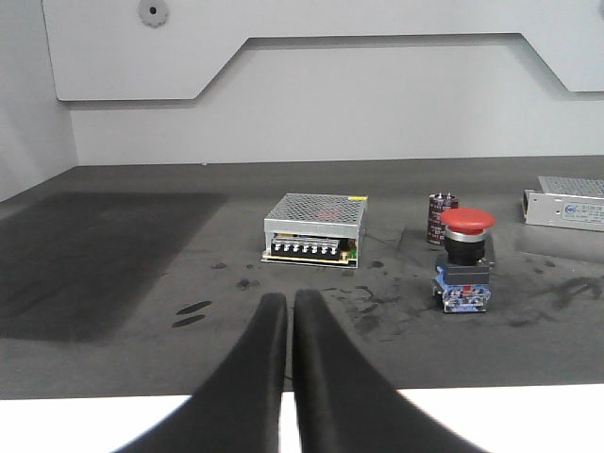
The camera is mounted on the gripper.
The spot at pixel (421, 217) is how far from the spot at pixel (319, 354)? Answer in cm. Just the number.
54.3

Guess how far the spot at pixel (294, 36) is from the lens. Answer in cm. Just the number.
86.1

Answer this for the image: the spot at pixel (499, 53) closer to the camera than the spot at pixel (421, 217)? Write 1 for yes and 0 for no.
0

